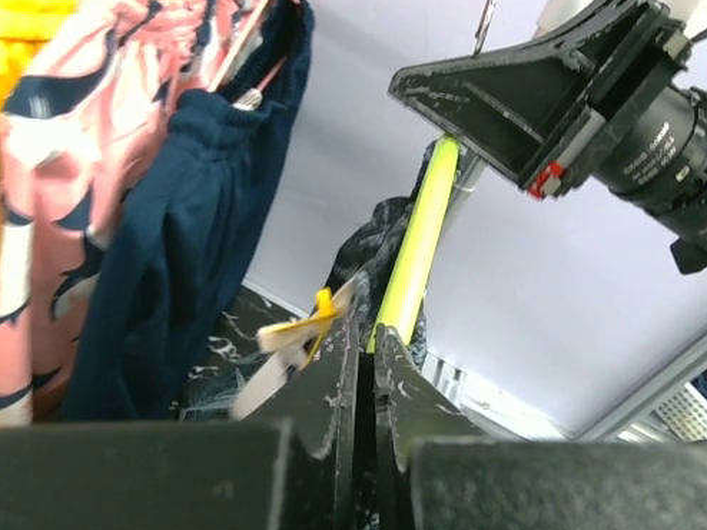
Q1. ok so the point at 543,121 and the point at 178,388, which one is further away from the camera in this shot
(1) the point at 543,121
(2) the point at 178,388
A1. 2

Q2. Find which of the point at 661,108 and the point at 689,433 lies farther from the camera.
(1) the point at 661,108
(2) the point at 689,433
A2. 2

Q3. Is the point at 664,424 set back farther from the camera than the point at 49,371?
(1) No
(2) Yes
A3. 2

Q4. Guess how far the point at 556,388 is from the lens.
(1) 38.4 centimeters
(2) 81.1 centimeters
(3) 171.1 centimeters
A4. 2

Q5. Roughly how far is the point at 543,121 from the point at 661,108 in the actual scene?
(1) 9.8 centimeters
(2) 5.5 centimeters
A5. 2

